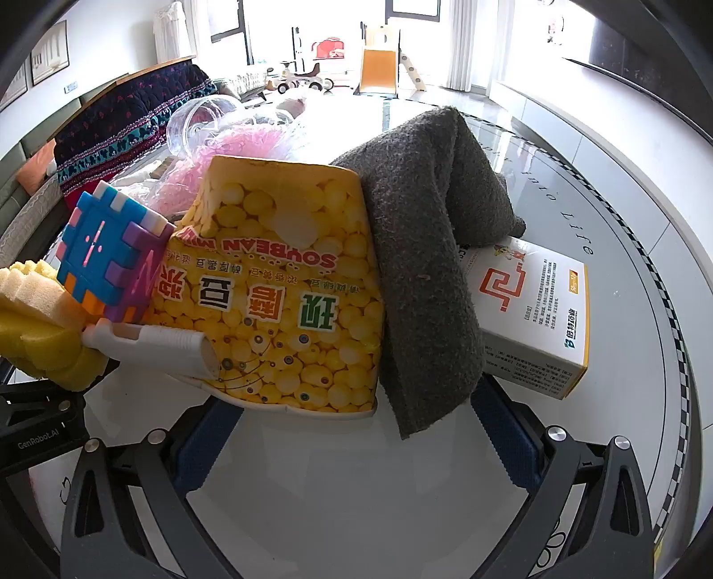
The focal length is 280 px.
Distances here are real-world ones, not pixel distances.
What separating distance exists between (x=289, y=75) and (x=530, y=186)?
267.2 cm

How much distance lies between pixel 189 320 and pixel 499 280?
0.105 metres

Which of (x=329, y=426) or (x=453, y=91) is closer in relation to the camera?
(x=329, y=426)

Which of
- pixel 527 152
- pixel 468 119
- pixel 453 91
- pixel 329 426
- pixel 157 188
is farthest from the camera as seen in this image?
pixel 453 91

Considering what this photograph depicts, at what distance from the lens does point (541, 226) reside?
17.2cm

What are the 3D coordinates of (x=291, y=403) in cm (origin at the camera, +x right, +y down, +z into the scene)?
(-1.9, 3.1, 7.6)

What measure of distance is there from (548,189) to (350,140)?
21.2 centimetres

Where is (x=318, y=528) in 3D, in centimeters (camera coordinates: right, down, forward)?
(-1.4, 8.4, 7.4)

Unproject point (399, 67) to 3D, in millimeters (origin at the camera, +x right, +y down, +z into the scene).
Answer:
(403, -2181, 1859)

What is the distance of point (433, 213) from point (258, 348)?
0.060 metres

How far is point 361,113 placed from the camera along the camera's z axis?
321mm

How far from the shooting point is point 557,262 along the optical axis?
9.2 cm

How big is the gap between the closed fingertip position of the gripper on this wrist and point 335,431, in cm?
3.6

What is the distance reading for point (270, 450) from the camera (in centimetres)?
9.3

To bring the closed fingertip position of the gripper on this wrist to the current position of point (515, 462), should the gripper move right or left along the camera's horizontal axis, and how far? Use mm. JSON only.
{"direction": "right", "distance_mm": 46}

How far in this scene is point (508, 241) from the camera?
102 millimetres

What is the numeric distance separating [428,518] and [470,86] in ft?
11.392

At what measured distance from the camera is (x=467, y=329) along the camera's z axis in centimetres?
6.6

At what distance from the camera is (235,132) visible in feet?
0.497

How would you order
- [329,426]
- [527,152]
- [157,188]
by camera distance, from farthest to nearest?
[527,152], [157,188], [329,426]

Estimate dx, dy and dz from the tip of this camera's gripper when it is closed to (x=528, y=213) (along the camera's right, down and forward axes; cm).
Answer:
(13.7, -10.6, 5.3)

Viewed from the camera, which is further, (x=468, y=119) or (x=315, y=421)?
(x=468, y=119)

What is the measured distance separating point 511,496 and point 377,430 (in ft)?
0.217

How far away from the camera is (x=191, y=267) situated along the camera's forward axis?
7.1 centimetres

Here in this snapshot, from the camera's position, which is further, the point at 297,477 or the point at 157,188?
the point at 157,188

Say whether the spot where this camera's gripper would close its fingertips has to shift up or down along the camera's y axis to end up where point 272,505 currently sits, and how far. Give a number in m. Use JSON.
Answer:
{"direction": "down", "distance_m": 0.042}

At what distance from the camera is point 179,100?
3.034 ft
